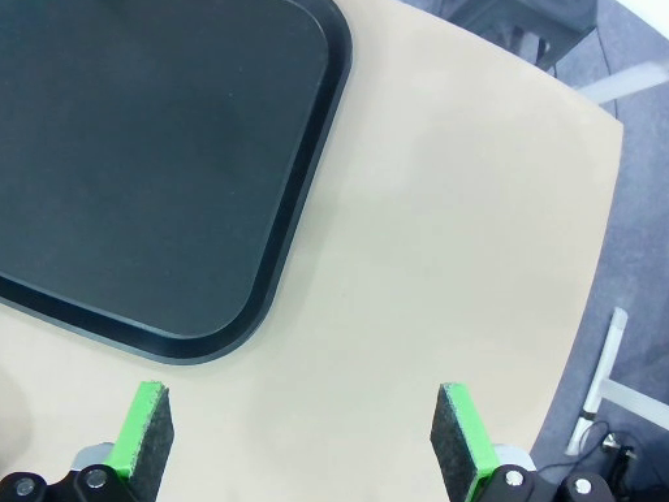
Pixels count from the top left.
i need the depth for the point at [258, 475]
30.4 cm or so.

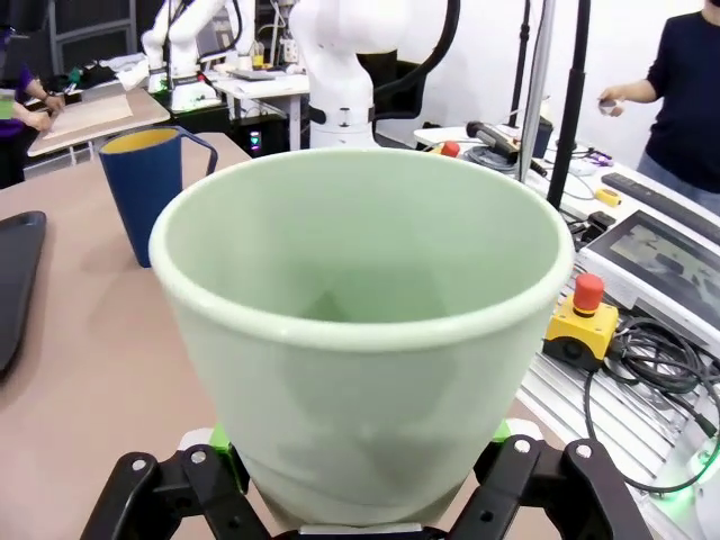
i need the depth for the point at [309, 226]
12.1 cm or so.

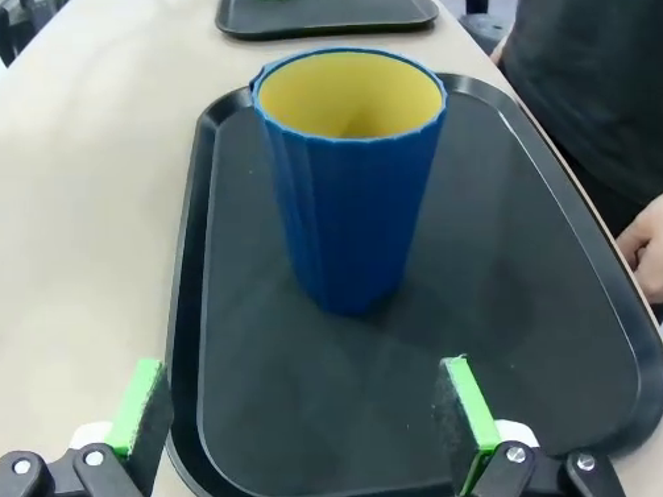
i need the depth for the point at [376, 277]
24.2 cm or so.

